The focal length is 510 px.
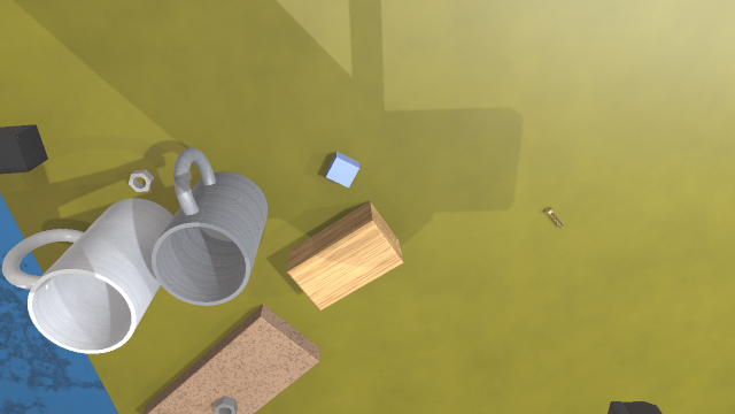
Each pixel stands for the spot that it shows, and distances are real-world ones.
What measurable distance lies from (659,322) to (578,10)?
324 millimetres

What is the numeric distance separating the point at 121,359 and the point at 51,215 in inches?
6.29

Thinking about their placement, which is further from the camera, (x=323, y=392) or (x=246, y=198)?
(x=323, y=392)

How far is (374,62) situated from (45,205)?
0.30 m

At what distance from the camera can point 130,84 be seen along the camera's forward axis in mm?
388

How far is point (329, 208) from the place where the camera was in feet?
1.44

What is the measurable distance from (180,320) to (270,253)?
0.12m

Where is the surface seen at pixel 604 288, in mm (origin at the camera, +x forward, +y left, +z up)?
(490, -229, -78)

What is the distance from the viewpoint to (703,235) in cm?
47.0

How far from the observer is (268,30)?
1.234 ft

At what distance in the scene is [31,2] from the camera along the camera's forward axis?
36.1cm

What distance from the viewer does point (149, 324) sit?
18.99 inches

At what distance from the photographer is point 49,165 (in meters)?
0.41

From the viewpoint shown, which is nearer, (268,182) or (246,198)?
(246,198)

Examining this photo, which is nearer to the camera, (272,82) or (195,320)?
(272,82)

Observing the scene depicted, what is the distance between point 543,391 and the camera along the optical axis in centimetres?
54.3

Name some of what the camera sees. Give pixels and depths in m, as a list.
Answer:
- cube [21,148]: 0.377 m
- bolt [554,216]: 0.448 m
- nut [137,184]: 0.417 m
- mug [207,252]: 0.419 m
- block [342,169]: 0.410 m

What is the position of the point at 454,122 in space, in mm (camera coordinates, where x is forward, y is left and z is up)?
(413, -71, 69)
